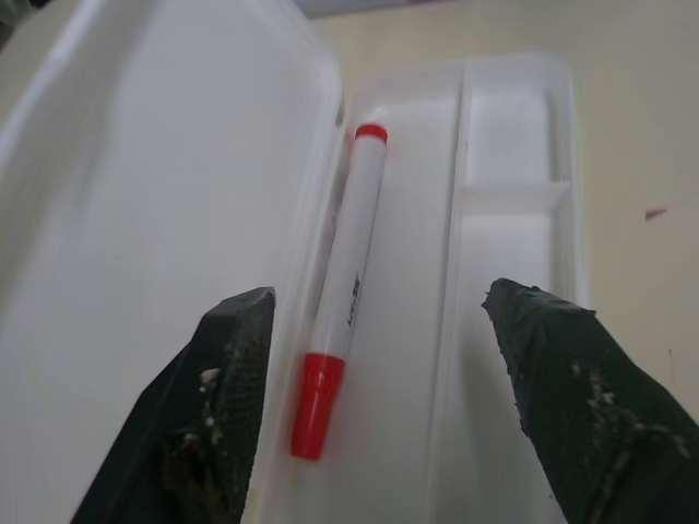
For this image, determine the depth of the spot at pixel (283,397). Give it in meters. A rough figure will do. Answer in JSON.
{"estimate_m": 0.14}
Can you tell if the spot at pixel (410,311) is more than 0.06 m away from the camera? Answer in JSON.
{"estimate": true}
need distance the spot at pixel (103,132) to the spot at pixel (25,248)
Give it in meters. A rough figure will do. Answer in JSON.
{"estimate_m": 0.03}
Looking at this photo, what's the depth of the spot at pixel (276,456)? Give it in meters. A rough figure will do. Answer in JSON.
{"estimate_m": 0.13}
What's the straight distance from the spot at pixel (410,311) over to the spot at pixel (276,456)? Give it in meters. A rough figure will do. Answer in JSON.
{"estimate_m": 0.06}
Which one's further back, the spot at pixel (103,132) or the spot at pixel (484,84)? Answer in JSON.
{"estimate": "spot at pixel (484,84)"}
What's the distance between the spot at pixel (72,193) and the spot at pixel (283,397)? Give it in meters. A rough figure will do. Answer in JSON.
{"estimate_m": 0.08}
Where along the depth axis is the spot at pixel (72,193), counting from the camera? Give it in meters. A rough figure will do. Answer in JSON.
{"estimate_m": 0.10}
